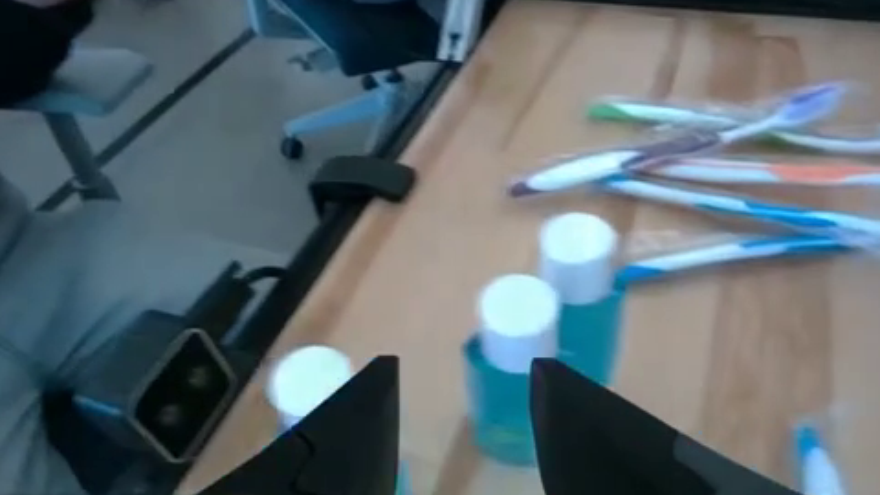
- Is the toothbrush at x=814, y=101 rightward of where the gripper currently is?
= yes
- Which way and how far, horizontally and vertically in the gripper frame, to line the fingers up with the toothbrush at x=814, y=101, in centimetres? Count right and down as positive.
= (20.7, -3.4)
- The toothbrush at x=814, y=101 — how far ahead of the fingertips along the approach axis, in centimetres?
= 23.3
